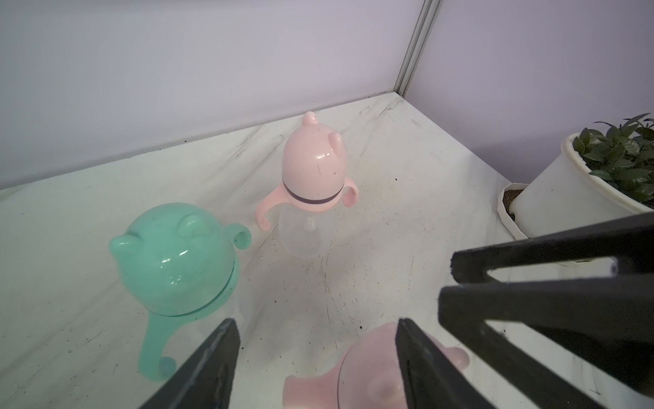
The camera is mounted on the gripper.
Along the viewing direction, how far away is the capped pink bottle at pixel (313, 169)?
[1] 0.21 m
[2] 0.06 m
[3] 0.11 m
[1]
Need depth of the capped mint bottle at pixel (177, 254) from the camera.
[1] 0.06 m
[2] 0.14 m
[2]
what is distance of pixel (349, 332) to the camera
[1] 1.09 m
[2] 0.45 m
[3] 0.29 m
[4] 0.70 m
[3]
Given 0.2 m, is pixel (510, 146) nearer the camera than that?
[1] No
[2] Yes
[1]
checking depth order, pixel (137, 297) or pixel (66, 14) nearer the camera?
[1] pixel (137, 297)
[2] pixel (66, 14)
[1]
